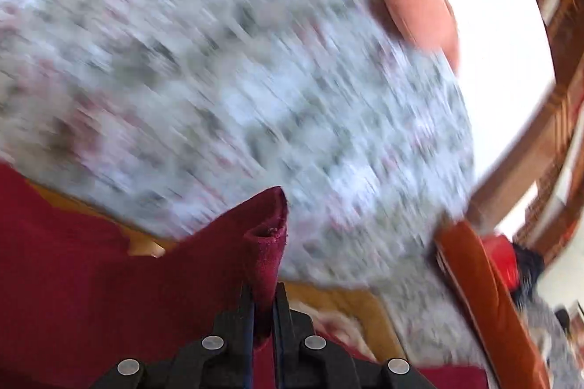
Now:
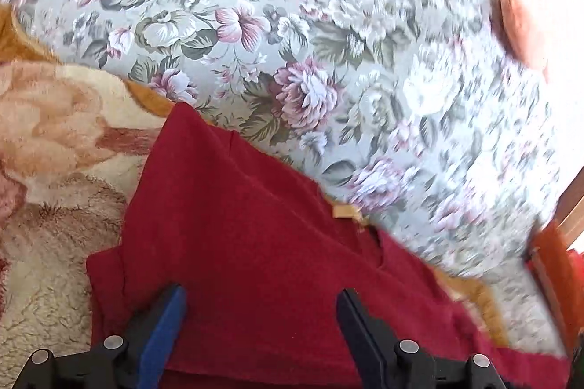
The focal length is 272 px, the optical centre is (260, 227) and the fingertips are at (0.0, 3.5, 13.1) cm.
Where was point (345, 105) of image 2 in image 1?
[142, 135]
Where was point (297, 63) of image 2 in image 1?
[86, 100]
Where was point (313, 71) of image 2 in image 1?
[103, 105]
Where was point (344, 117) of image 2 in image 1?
[144, 147]
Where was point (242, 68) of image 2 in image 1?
[39, 120]
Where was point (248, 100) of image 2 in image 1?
[47, 151]
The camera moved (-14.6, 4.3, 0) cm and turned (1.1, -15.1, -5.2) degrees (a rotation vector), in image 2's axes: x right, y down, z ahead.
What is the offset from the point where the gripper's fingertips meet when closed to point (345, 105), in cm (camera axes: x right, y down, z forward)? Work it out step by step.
In image 1: (142, 135)
Lens distortion: too large to triangulate
Depth ≈ 29.0 cm
Right of the camera ≈ 10.1 cm
Down from the camera ≈ -14.5 cm
Offset = (right, down, depth) - fingertips = (10.1, -14.5, 29.0) - (0.0, 3.5, 13.1) = (10.1, -18.0, 15.9) cm
Would closing now pinch that exact spot? no
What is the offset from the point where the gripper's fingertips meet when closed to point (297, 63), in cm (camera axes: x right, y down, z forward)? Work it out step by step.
In image 1: (86, 100)
Lens distortion: too large to triangulate
Depth ≈ 26.5 cm
Right of the camera ≈ 4.1 cm
Down from the camera ≈ -18.6 cm
Offset = (right, down, depth) - fingertips = (4.1, -18.6, 26.5) - (0.0, 3.5, 13.1) = (4.1, -22.1, 13.4) cm
Would closing now pinch that exact spot? no
